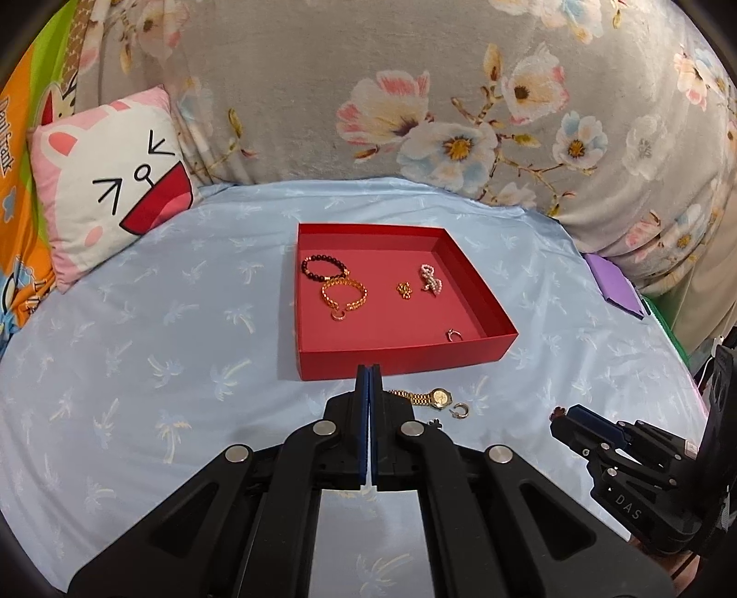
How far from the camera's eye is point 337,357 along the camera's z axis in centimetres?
25.0

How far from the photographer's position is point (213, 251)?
405 millimetres

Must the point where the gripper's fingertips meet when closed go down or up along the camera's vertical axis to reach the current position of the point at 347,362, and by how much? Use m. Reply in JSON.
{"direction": "down", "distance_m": 0.024}

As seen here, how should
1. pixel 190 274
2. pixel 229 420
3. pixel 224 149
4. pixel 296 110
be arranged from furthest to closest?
pixel 224 149 > pixel 296 110 > pixel 190 274 > pixel 229 420

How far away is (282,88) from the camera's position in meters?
0.416

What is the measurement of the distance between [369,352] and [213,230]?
1.240 ft

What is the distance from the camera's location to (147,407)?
204 millimetres

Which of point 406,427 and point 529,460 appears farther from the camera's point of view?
point 529,460

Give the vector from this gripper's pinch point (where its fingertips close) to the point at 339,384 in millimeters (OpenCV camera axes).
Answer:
(-29, 51, 143)

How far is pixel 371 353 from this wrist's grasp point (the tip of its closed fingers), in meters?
0.124

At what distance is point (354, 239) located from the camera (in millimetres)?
442

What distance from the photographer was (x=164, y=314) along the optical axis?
29.5 cm

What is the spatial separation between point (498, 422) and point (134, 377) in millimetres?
397

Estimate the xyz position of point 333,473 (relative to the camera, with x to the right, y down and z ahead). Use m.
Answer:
(-0.009, 0.046, 0.064)

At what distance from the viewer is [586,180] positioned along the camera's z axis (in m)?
0.525

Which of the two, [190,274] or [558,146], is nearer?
[190,274]

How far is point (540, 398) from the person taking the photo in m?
0.283

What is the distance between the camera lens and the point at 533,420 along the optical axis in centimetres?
26.0

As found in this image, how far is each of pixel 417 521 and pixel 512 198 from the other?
0.704 m

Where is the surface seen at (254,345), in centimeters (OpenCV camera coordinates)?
(-12.5, 5.1, 29.1)

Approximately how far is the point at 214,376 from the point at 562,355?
452 millimetres

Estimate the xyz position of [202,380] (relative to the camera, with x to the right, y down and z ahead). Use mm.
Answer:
(-169, 83, 245)

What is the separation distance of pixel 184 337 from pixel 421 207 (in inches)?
18.95

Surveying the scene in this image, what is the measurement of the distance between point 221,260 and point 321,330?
21.1cm

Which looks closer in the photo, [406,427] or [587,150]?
[406,427]

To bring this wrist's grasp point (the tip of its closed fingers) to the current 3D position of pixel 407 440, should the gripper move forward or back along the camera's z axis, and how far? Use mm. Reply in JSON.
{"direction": "back", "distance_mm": 59}

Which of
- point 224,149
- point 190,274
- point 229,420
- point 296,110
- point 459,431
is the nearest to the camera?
point 229,420
